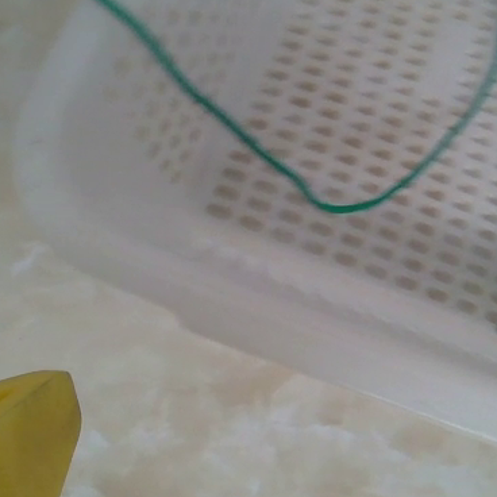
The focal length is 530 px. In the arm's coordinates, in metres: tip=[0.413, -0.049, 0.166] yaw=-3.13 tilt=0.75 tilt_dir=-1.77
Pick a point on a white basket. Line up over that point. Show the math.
White basket: at (312, 2)
Going straight down, the gripper lands at: (244, 376)
Error right in the image: about 0.028 m
Error up in the image: about 0.189 m
Image right, in the arm's axes = (cos(yaw), sin(yaw)) = (cos(-3.13), sin(-3.13)) = (-1.000, -0.012)
Image up, in the arm's axes = (-sin(yaw), cos(yaw)) = (0.012, -1.000)
Move = error right * image right + error up * image up = 0.028 * (-1.000, -0.012) + 0.189 * (0.012, -1.000) = (-0.026, -0.189) m
Goal = tip + move = (0.413, -0.049) + (-0.026, -0.189) = (0.387, -0.238) m
Distance to move = sqrt((-0.026)^2 + (-0.189)^2) = 0.191 m
Lined up to begin with (within 0.02 m)? 0.191 >= 0.02, so no
